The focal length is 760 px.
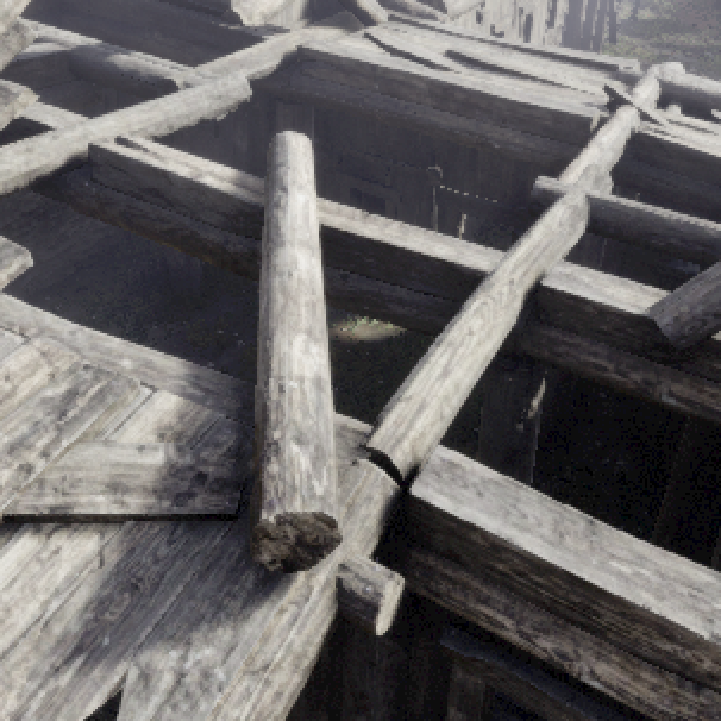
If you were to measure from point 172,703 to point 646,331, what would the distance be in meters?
4.04

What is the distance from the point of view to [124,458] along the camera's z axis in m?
4.61

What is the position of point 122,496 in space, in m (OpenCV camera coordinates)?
(-1.21, 0.69, 4.44)

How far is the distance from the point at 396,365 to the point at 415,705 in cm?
856

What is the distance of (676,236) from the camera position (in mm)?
6861

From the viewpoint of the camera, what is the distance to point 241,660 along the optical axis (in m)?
3.83

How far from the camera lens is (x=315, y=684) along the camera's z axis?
5.83 metres

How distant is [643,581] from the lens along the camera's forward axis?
3970mm

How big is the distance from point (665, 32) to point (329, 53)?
102 feet

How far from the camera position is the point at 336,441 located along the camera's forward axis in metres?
4.64

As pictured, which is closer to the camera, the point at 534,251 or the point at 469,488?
the point at 469,488

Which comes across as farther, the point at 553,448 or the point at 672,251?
the point at 553,448

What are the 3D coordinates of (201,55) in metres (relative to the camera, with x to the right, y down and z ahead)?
(-2.30, -4.59, 11.54)

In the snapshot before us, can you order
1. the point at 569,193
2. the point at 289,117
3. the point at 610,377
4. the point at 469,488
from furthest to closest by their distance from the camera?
the point at 289,117 → the point at 569,193 → the point at 610,377 → the point at 469,488

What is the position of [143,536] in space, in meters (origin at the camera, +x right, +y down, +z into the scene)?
(-1.07, 0.88, 4.34)

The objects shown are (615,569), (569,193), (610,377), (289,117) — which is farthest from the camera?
(289,117)

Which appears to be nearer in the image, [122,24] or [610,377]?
[610,377]

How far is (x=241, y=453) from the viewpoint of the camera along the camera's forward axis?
461 centimetres

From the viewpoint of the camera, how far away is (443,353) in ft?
16.8

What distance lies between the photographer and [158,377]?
203 inches

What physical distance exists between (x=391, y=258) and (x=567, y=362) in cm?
176

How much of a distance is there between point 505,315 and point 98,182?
14.7ft

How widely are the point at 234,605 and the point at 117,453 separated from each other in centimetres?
118
